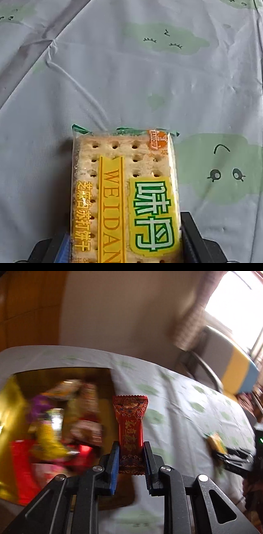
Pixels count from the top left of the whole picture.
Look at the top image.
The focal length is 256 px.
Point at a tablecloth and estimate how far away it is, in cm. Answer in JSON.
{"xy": [91, 69], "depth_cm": 17.8}
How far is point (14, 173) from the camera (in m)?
0.14
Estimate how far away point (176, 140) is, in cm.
14.6
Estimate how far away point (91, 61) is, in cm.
18.3
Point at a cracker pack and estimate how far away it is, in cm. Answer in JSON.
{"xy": [126, 222], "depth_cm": 10.2}
